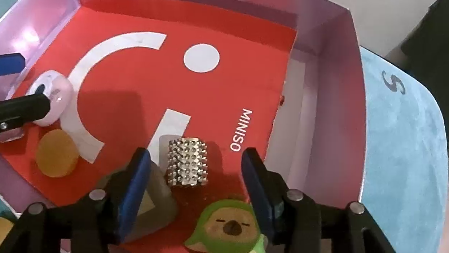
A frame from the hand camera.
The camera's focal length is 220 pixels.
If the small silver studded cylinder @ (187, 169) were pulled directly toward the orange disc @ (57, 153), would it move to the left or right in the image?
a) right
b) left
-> b
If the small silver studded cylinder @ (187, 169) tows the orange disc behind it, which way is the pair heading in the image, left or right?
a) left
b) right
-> b
